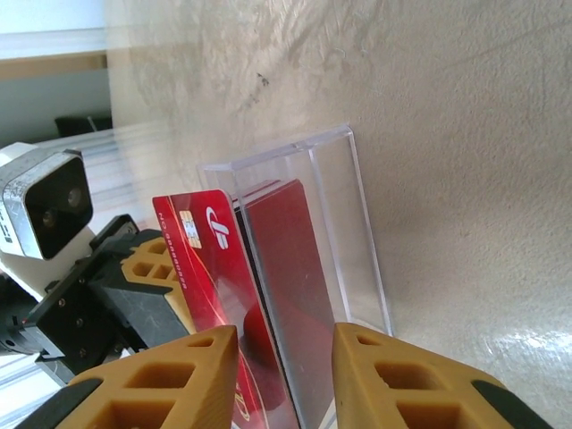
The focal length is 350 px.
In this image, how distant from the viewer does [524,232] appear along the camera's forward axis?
0.10 metres

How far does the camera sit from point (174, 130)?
1.239 ft

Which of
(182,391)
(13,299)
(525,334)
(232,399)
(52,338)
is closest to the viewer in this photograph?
(182,391)

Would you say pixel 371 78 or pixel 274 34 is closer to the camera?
pixel 371 78

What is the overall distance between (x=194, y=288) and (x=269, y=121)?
12.0 centimetres

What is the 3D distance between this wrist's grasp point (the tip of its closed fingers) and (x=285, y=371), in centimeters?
1.1

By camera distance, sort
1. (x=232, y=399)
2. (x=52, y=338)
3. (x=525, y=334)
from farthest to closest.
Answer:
(x=52, y=338)
(x=525, y=334)
(x=232, y=399)

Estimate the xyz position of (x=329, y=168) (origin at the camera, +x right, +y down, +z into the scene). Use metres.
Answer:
(0.022, -0.021, 0.167)

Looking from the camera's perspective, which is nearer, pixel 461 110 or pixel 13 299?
pixel 461 110

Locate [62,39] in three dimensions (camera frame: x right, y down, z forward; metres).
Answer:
(-0.388, -0.302, 0.610)

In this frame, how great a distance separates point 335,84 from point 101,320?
0.559 feet

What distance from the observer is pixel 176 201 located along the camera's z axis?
0.10 m

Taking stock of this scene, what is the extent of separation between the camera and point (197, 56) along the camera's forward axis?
0.26 m

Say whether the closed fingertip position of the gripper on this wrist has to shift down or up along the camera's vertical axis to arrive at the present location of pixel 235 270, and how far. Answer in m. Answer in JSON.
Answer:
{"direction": "up", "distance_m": 0.019}

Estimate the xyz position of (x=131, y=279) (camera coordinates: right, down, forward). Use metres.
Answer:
(-0.078, 0.034, 0.179)

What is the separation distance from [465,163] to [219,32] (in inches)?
6.93

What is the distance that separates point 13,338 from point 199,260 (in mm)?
178

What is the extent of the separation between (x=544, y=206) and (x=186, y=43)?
26.3 centimetres

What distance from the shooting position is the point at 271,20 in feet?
0.56

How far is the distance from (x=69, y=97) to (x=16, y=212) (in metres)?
3.54

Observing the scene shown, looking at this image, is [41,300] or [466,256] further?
[41,300]

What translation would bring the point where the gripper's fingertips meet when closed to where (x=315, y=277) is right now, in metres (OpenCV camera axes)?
(0.009, -0.014, 0.016)

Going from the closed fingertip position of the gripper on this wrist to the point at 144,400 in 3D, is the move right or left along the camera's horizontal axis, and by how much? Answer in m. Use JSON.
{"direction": "left", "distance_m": 0.024}

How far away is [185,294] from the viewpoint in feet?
0.38

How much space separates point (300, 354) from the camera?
0.10m

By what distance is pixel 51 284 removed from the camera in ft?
0.62

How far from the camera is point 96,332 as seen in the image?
187mm
